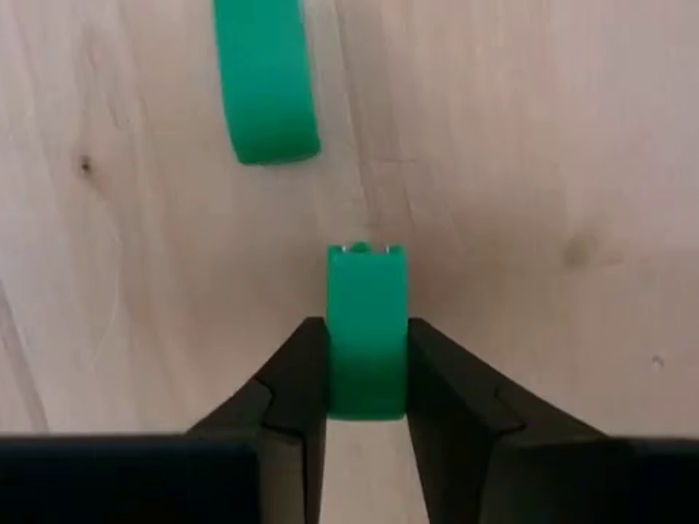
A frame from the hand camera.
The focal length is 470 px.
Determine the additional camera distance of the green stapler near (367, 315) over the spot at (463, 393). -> Roughly 2.2 cm farther from the camera.
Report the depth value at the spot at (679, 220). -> I'd say 11.9 cm.
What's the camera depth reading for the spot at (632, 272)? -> Maybe 12.1 cm.
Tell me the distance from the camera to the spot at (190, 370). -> I'd estimate 11.9 cm.
